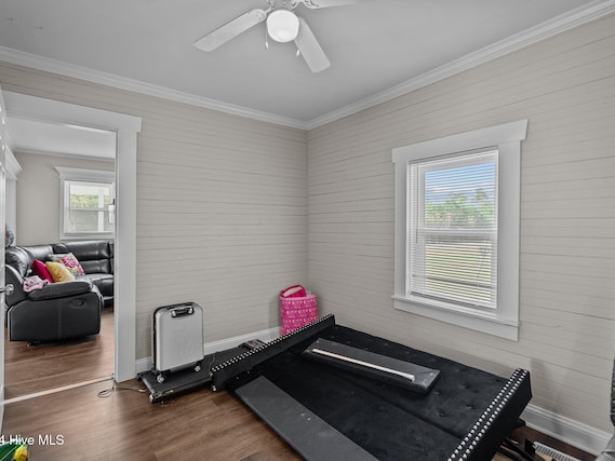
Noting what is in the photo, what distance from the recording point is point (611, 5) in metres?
1.97

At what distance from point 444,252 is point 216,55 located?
248 centimetres

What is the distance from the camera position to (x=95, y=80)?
295 centimetres

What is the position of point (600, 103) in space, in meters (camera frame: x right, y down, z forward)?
(1.78, -0.77, 2.04)

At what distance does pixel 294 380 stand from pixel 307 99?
270 cm

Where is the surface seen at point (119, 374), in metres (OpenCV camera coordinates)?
(-1.68, 1.29, 3.07)

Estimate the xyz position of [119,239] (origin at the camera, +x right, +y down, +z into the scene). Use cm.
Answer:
(-169, 8, 309)

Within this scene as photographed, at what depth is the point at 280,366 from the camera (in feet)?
9.35

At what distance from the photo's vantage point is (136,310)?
3.17 meters

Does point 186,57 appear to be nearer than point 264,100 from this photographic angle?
Yes

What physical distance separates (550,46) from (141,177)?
339 cm

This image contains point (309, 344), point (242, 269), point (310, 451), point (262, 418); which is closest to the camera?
point (310, 451)

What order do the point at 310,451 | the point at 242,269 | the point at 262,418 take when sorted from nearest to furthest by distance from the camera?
1. the point at 310,451
2. the point at 262,418
3. the point at 242,269

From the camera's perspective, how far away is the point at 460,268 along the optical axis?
2.82m

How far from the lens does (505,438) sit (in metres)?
1.96

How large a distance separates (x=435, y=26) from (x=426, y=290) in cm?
209

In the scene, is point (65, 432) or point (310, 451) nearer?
point (310, 451)

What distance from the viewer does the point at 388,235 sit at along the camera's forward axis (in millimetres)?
3362

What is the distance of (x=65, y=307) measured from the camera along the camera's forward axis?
400cm

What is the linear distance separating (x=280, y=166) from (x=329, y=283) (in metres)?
1.54

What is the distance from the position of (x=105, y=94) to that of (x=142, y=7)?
1232mm

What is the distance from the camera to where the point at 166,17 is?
86.2 inches
